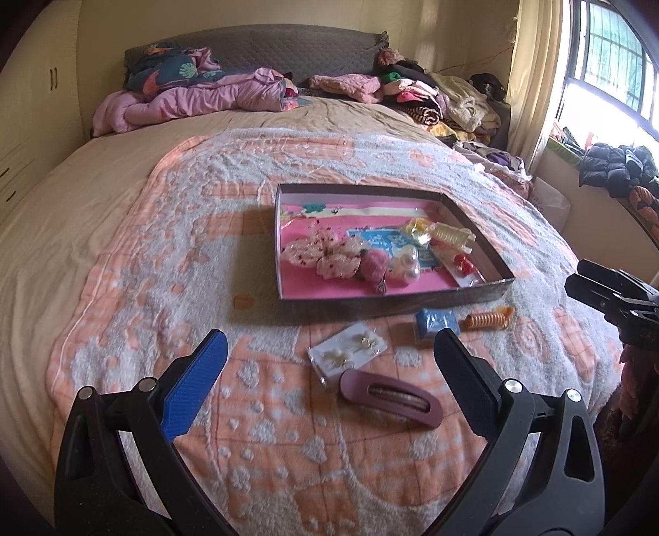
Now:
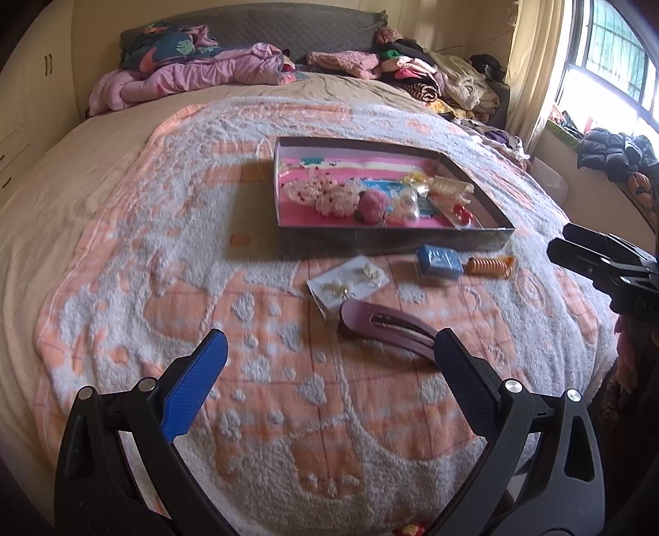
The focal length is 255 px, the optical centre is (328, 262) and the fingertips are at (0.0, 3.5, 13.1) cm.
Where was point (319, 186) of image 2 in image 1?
[320, 245]
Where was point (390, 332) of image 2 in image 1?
[386, 401]
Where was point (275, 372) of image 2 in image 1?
[279, 435]
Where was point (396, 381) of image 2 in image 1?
[390, 441]
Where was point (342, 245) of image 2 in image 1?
[342, 309]
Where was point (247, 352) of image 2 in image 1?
[254, 416]
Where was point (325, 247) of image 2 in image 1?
[326, 311]
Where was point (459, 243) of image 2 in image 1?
[459, 298]
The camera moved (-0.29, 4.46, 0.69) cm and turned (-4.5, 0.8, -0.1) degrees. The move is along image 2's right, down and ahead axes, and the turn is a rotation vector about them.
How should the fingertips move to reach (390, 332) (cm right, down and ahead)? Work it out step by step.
In image 1: (386, 401)
Lens distortion: too large to triangulate
Depth ≈ 18.3 cm
Right of the camera ≈ 4.7 cm
Down from the camera ≈ 5.3 cm
From the fingertips = (right, down, depth) - fingertips = (4.7, 5.3, 18.3) - (0.0, 3.5, 13.1) = (4.7, 1.8, 5.2) cm
Between the fingers? no
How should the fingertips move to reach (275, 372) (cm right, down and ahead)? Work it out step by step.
In image 1: (279, 435)
Lens distortion: too large to triangulate
Depth ≈ 16.8 cm
Right of the camera ≈ -3.8 cm
Down from the camera ≈ 7.9 cm
From the fingertips = (right, down, depth) - fingertips = (-3.8, 7.9, 16.8) - (0.0, 3.5, 13.1) = (-3.8, 4.4, 3.7) cm
Between the fingers? no
